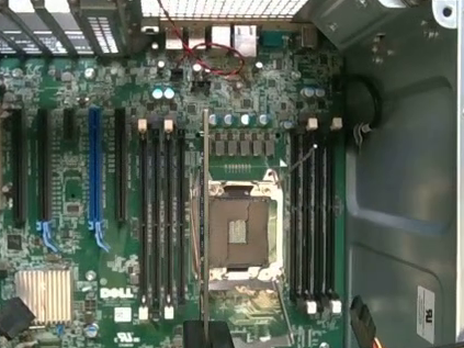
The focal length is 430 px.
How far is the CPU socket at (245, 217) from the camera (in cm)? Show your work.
Real size ≈ 8.2 cm
Edges: (245, 181), (245, 279)
Apparent size = 279 − 181 = 98 px
Distance from the camera = focal length × real size ÷ apparent size = 430 × 8.2 ÷ 98 = 36.0 cm
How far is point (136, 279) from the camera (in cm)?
35.9
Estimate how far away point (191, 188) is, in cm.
36.0
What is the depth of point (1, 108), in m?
0.344
